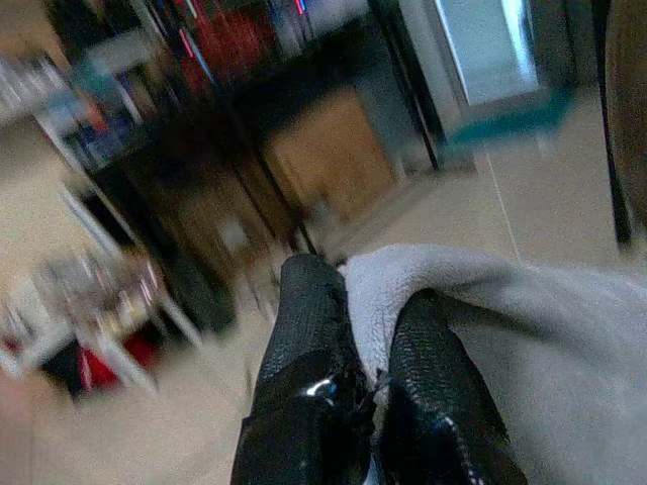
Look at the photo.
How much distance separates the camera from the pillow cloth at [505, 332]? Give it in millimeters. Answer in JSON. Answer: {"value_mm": 94}
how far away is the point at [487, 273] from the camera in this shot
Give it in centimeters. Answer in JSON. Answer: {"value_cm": 8.8}
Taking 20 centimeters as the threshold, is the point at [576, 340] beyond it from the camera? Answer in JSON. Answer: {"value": false}
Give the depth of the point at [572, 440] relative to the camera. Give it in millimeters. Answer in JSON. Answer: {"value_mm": 91}
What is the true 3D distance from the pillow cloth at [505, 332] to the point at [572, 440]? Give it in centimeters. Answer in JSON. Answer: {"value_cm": 2.7}
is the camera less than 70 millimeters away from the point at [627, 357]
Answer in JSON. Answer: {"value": false}
